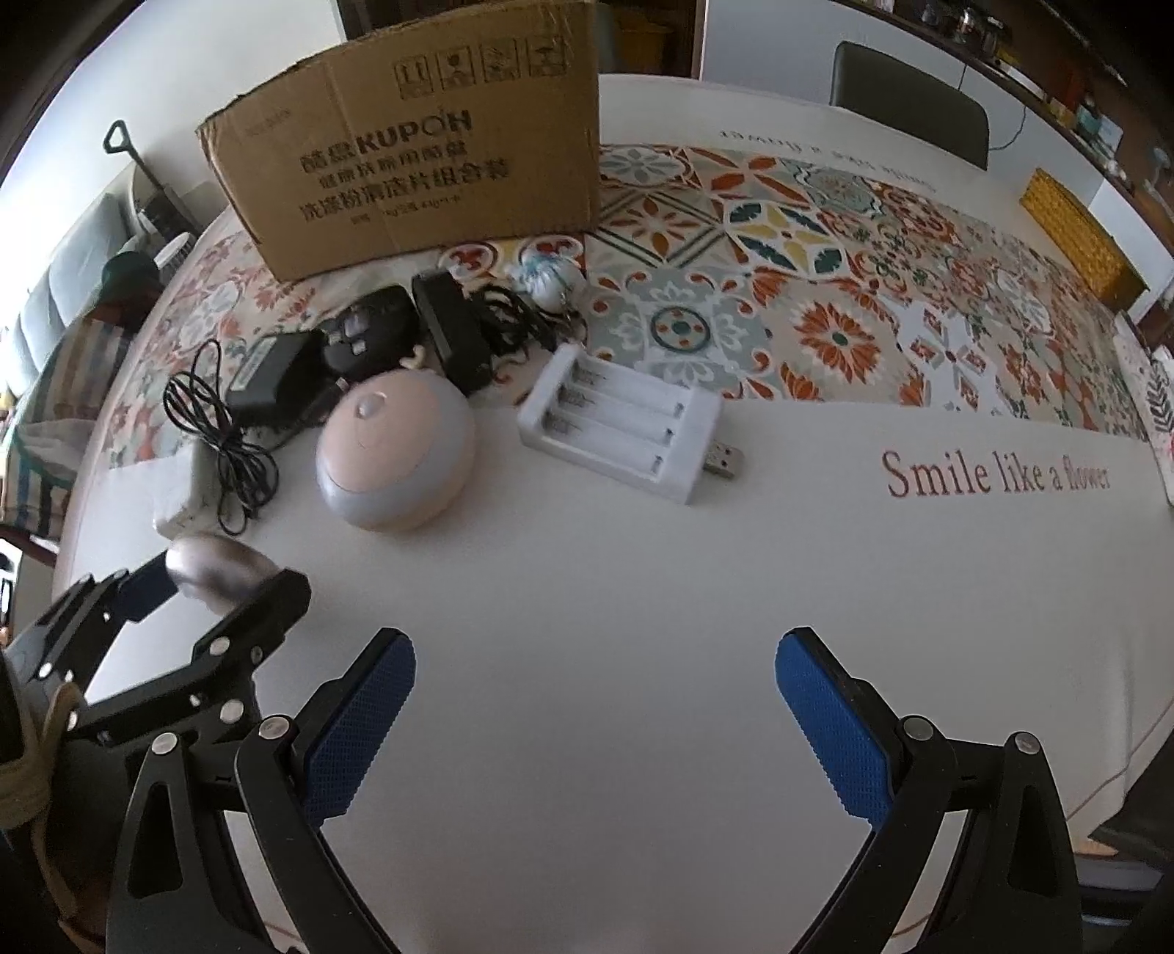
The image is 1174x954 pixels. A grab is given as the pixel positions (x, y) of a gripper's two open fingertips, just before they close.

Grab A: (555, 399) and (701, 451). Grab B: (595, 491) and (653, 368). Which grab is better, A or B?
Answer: B

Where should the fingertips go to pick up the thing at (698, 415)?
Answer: [[588, 493], [651, 363]]

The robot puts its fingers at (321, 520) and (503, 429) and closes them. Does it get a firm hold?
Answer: Yes

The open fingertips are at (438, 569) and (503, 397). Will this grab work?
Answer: No

